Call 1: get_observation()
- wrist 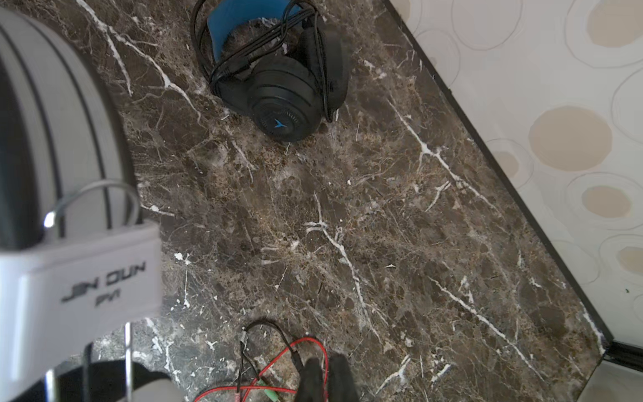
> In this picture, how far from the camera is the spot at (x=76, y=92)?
8.2 centimetres.
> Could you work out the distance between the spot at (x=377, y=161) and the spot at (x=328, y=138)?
8.4 centimetres.
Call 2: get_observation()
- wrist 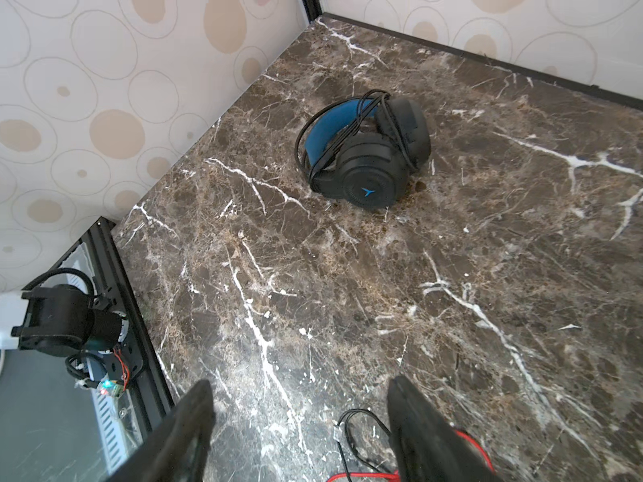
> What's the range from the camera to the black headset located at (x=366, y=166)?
33.9 centimetres.
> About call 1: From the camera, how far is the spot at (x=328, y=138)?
43.0 centimetres.
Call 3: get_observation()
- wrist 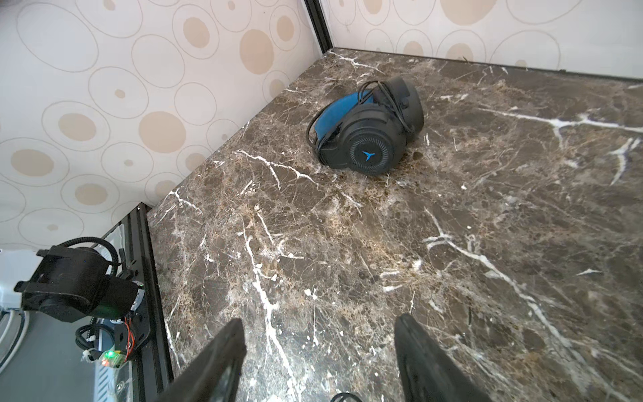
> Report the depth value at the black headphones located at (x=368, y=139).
31.5 centimetres.
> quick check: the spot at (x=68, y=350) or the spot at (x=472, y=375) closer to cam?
The spot at (x=472, y=375).
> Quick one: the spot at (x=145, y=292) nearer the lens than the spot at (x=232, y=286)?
Nope.
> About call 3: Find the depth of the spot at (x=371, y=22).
58.1 centimetres.
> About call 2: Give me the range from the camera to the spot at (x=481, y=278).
34.1 centimetres.
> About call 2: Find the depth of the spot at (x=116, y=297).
50.2 centimetres.
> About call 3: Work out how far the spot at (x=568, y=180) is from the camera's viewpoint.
26.3 centimetres.
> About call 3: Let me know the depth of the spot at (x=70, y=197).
54.8 centimetres.
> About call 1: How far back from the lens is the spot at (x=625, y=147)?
37.4 centimetres.
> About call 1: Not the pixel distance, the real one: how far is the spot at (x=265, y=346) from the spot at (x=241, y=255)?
11.6 centimetres.
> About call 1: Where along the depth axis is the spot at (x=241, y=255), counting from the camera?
37.5 centimetres.
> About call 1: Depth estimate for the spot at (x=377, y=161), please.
44.6 centimetres.
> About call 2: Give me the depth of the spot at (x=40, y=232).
56.5 centimetres.
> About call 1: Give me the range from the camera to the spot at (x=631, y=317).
49.5 centimetres.
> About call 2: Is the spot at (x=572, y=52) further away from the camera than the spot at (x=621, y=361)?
Yep.
